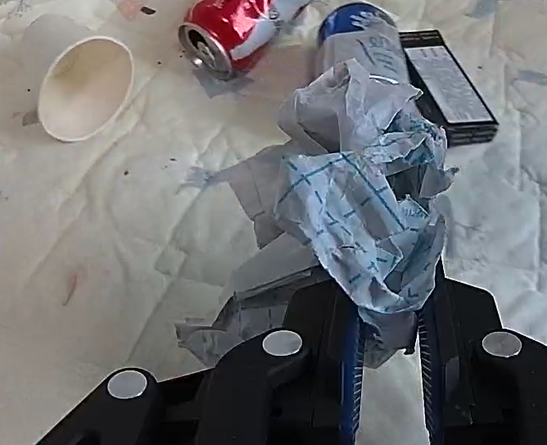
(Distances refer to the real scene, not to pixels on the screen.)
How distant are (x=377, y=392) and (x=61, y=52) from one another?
0.263m

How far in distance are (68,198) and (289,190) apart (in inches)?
9.75

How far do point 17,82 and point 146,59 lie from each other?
0.111 m

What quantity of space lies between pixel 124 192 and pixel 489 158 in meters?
0.251

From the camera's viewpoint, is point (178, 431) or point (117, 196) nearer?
point (178, 431)

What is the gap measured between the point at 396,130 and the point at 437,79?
0.917 ft

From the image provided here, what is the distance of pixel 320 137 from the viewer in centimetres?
11.4

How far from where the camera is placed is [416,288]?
0.309ft

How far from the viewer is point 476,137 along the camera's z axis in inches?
13.21

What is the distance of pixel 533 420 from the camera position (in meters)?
0.060

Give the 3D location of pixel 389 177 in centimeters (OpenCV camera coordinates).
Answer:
(2.4, -0.9, 10.5)

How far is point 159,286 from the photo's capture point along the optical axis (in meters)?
0.271

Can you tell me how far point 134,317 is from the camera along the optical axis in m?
0.259

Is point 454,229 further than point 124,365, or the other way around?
point 454,229

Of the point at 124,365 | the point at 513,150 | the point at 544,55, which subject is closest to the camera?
the point at 124,365

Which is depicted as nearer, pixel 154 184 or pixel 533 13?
pixel 154 184

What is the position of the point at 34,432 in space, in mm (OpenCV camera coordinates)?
(-122, 107, 216)

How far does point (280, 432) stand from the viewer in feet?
0.247

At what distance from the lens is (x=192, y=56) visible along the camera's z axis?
14.97 inches

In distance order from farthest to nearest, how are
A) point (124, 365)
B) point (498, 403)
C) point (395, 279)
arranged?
point (124, 365)
point (395, 279)
point (498, 403)

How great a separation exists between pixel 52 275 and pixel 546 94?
402 millimetres

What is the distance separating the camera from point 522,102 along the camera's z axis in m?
0.375

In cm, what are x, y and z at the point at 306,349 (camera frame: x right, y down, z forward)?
(0.5, 2.1, 8.3)
